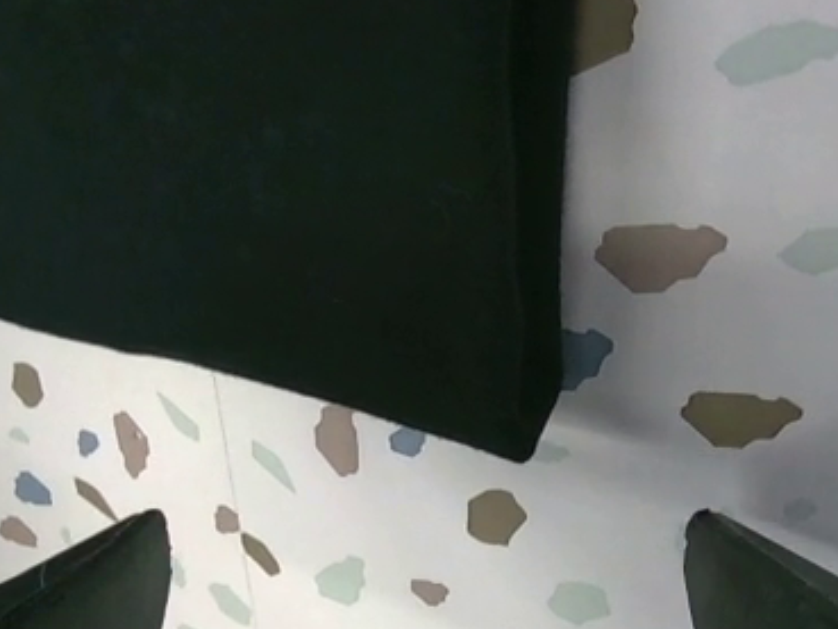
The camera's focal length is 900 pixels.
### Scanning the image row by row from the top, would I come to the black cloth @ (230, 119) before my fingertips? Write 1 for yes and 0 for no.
1.

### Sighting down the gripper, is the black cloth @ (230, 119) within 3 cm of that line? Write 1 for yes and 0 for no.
0

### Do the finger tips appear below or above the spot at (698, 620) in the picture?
Above.

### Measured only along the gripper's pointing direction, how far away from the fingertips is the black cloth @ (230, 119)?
~0.061 m.

